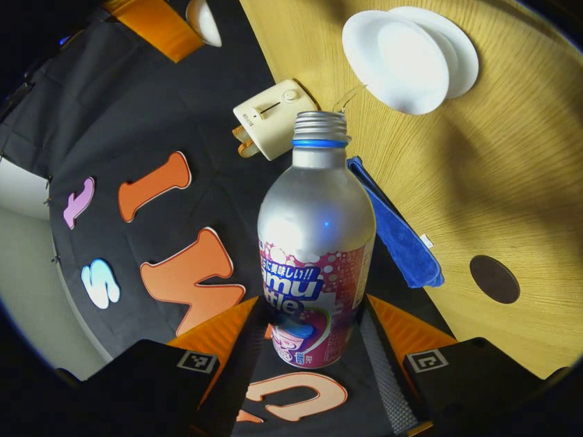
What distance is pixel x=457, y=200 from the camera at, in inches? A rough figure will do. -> 8 in
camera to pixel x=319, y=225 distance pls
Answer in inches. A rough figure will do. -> 4 in
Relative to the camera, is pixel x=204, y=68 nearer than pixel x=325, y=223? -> no
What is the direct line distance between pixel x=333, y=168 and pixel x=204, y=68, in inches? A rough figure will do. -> 24 in
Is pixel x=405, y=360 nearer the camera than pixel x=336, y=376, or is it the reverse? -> pixel x=405, y=360
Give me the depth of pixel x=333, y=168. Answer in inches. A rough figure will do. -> 4 in
